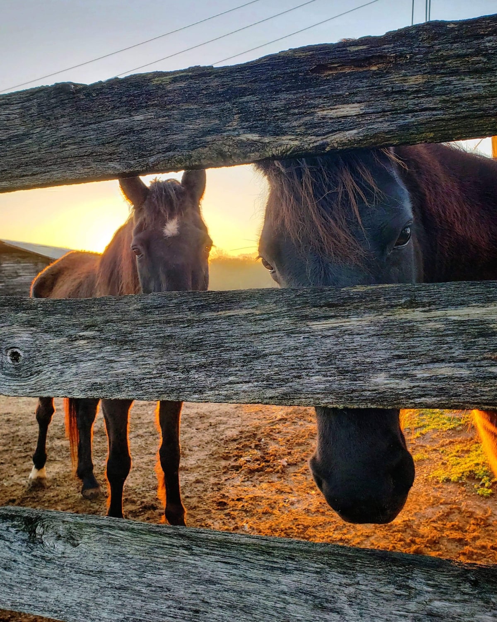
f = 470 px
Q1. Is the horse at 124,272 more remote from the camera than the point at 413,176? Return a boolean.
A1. True

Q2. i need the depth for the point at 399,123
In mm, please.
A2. It's roughly 863 millimetres from the lens.

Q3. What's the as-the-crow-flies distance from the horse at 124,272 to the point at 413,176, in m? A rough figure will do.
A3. Approximately 1.34 metres.

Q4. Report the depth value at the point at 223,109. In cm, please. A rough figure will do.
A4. Around 91 centimetres.

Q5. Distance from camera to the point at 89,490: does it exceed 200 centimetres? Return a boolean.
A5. True

